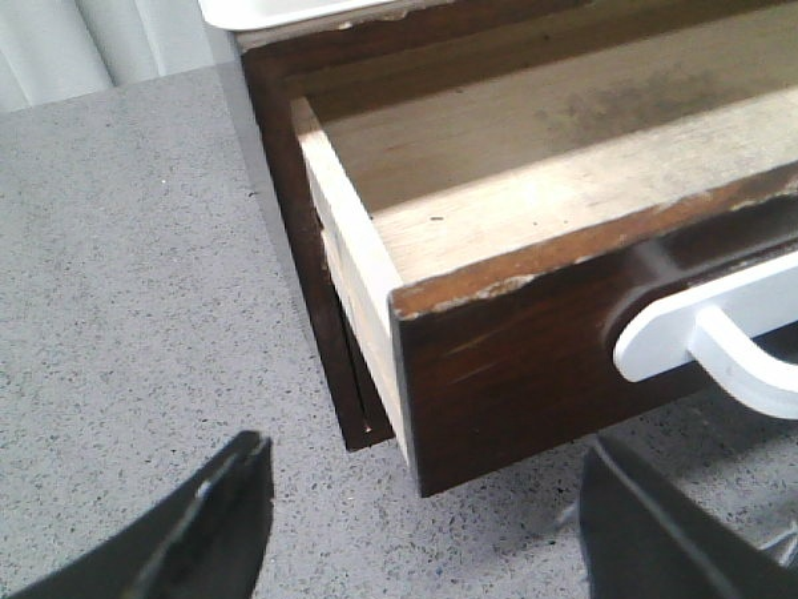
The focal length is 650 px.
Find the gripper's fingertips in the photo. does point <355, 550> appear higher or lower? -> lower
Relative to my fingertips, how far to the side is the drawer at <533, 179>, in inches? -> right by 2.0 inches
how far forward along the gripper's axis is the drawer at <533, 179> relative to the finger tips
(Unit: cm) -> around 18.9 centimetres
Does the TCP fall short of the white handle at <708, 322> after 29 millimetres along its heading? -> yes
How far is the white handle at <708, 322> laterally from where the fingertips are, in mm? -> right by 70 millimetres
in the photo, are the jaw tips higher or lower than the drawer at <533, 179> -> lower
